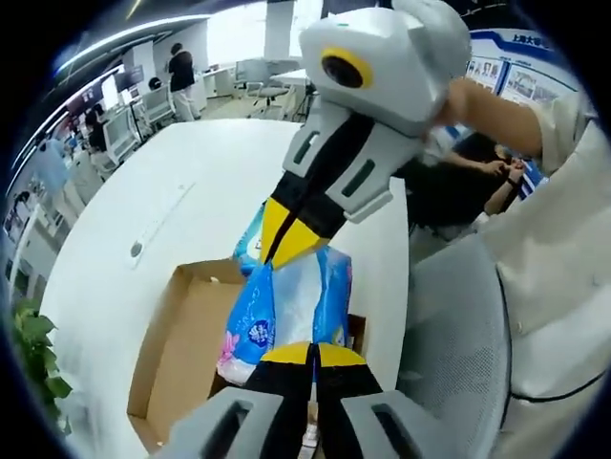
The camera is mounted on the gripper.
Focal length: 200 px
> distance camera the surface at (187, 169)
49.6 cm
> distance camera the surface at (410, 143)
9.5 cm
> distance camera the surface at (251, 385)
6.0 cm
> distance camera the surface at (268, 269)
14.3 cm
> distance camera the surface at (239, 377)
11.4 cm
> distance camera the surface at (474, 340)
20.6 cm
